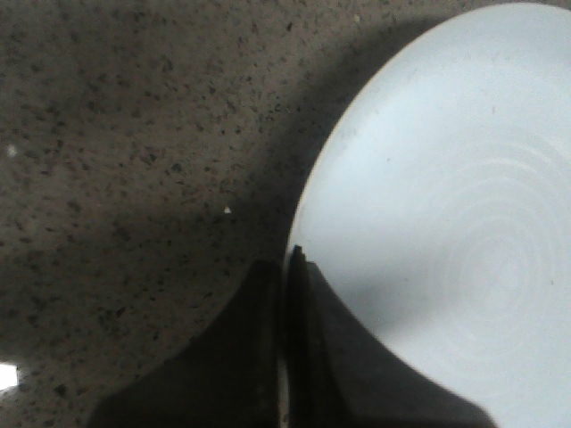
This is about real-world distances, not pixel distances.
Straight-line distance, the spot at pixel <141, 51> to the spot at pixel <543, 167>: sixteen centimetres.
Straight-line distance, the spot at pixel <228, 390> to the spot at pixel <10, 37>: eleven centimetres.
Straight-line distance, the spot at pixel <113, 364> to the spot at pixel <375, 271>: nine centimetres.
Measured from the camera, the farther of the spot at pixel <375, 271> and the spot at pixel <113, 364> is the spot at pixel <375, 271>.
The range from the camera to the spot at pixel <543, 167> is eighteen centimetres.
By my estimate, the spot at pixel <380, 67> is sixteen centimetres from the camera.
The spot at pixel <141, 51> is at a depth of thirteen centimetres.
